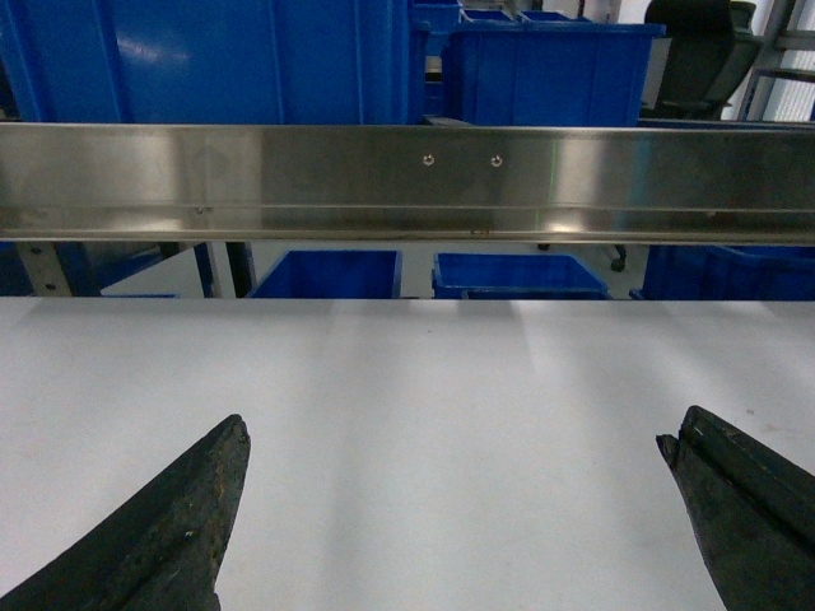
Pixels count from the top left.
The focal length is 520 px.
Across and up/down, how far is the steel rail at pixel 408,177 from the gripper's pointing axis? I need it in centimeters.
left: 1.8 cm, down: 4.7 cm
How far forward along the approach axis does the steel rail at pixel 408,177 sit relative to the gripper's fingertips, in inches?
13.9 in
